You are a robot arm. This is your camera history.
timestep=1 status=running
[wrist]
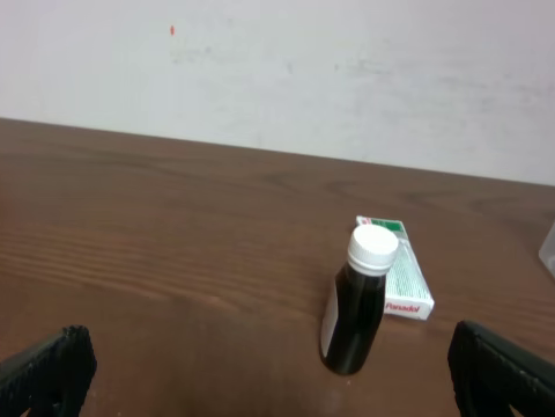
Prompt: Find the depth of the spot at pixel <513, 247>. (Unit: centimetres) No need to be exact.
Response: It's about 46 centimeters away.

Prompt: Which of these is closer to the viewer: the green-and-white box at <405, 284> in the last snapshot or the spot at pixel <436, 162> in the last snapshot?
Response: The green-and-white box at <405, 284> in the last snapshot.

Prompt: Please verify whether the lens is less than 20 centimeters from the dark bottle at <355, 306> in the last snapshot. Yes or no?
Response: no

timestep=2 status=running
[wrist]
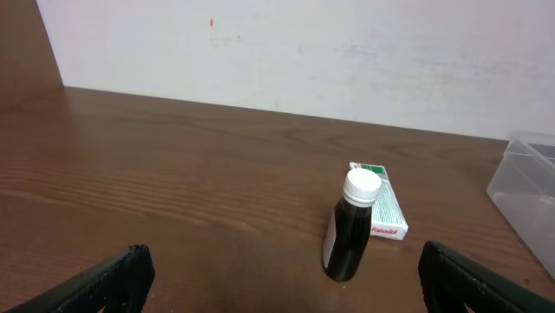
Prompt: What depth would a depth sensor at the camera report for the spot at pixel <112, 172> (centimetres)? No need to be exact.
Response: Maybe 40 centimeters.

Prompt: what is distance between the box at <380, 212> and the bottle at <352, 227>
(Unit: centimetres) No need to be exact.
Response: approx 10 centimeters

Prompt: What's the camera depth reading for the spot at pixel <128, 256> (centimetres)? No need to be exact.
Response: It's roughly 8 centimeters from the lens.

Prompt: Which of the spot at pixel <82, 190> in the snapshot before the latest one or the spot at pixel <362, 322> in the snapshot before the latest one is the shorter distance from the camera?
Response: the spot at pixel <362, 322> in the snapshot before the latest one

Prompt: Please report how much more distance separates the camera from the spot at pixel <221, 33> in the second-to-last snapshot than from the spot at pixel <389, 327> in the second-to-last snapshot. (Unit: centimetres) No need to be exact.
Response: Estimated 21 centimeters.

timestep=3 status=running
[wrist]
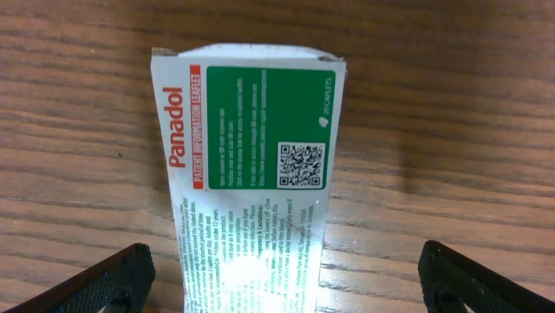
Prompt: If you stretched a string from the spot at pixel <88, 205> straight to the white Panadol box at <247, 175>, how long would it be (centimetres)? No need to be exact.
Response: Approximately 8 centimeters.

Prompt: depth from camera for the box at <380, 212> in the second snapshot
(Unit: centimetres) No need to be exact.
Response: I'd estimate 33 centimeters.

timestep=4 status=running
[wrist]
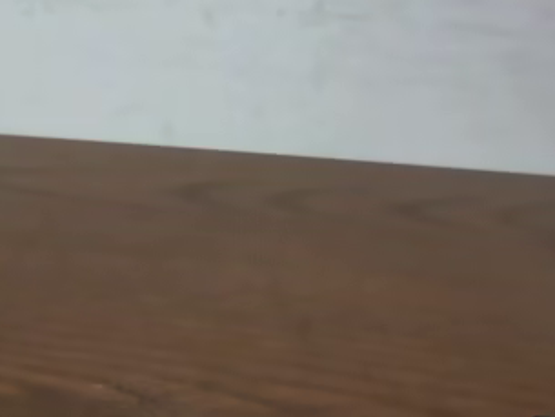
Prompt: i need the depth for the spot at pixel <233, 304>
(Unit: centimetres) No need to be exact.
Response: It's about 40 centimeters away.

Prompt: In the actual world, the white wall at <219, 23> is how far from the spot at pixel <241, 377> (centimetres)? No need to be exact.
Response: Looks like 35 centimeters.

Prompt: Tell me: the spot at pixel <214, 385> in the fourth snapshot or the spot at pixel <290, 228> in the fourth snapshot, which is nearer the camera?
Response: The spot at pixel <214, 385> in the fourth snapshot sits closer.

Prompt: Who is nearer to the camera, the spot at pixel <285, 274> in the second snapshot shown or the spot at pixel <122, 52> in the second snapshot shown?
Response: The spot at pixel <285, 274> in the second snapshot shown is in front.

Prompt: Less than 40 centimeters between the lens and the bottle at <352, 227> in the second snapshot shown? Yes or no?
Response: yes

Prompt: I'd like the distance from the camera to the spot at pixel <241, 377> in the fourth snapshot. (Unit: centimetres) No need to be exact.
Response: I'd say 34 centimeters.

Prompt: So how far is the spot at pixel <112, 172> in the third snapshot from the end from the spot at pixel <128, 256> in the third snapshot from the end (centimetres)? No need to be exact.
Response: It comes to 37 centimeters.

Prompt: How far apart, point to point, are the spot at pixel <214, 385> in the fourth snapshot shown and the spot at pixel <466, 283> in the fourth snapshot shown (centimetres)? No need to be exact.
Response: Estimated: 22 centimeters.

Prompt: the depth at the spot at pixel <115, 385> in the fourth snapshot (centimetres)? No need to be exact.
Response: Roughly 32 centimeters from the viewpoint.

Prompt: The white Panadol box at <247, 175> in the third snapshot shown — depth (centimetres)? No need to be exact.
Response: Estimated at 8 centimeters.

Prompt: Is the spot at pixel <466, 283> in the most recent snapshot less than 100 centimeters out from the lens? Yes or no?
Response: yes

